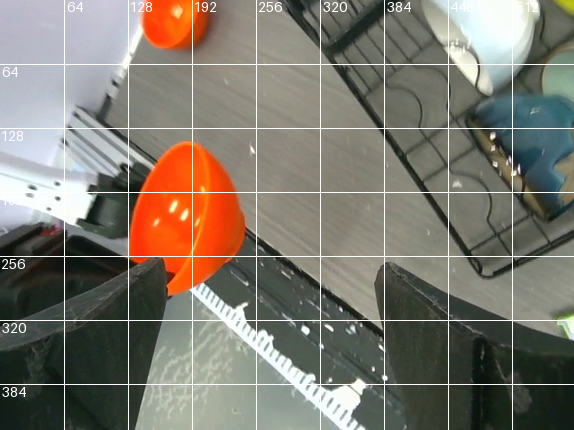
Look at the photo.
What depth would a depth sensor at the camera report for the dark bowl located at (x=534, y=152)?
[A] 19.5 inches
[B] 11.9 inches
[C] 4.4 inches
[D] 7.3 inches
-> B
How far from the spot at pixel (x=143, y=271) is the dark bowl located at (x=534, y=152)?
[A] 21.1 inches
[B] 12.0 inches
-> B
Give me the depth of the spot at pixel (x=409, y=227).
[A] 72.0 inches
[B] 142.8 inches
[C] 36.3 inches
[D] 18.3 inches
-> D
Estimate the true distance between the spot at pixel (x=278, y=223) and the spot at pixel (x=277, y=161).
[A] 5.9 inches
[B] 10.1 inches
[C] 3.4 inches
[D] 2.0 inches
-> C
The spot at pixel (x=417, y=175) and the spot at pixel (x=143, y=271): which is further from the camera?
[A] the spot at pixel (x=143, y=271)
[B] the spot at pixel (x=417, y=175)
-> B
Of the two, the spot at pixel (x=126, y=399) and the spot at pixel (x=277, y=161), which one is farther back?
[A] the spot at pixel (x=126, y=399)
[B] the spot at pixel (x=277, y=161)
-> B
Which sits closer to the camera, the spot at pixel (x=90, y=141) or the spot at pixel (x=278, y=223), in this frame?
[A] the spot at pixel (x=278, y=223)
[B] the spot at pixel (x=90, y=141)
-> A
